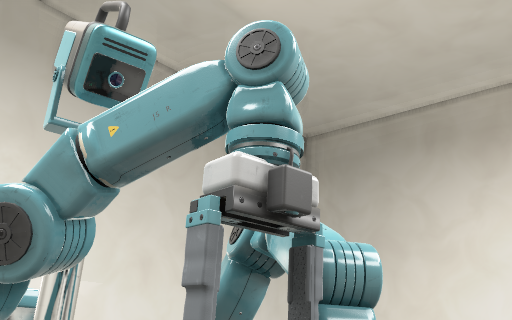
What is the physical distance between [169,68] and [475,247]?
276.2 cm

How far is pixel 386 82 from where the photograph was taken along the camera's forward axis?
392.9cm

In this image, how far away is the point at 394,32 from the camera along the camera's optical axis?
3.282 meters

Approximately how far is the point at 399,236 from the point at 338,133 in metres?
1.261

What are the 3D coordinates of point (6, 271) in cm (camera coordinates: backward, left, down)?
(-43.7, 22.6, 10.1)

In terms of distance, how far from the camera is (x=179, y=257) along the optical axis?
364.1 centimetres

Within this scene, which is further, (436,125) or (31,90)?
(436,125)

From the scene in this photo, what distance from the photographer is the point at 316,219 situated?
0.415m

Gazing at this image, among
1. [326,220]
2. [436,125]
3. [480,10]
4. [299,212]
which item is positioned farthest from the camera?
[326,220]

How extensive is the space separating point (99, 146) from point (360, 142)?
4.359m

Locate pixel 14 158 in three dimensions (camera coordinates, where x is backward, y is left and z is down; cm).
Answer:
(-289.0, 144.9, -0.9)

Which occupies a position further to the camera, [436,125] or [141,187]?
[436,125]

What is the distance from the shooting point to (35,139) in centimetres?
300.4

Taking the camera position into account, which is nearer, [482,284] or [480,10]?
[480,10]

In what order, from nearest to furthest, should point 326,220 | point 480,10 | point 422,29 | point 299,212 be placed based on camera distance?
point 299,212 < point 480,10 < point 422,29 < point 326,220

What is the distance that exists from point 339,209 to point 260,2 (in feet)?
7.395

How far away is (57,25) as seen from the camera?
3258 millimetres

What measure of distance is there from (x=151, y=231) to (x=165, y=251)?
190 millimetres

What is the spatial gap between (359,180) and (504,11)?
1978 millimetres

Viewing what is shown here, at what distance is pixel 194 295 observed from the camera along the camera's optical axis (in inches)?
13.75

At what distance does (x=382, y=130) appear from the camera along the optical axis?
4.511 metres

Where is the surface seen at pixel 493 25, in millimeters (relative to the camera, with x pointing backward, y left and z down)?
(-3142, -1549, -877)

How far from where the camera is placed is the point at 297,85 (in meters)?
0.444
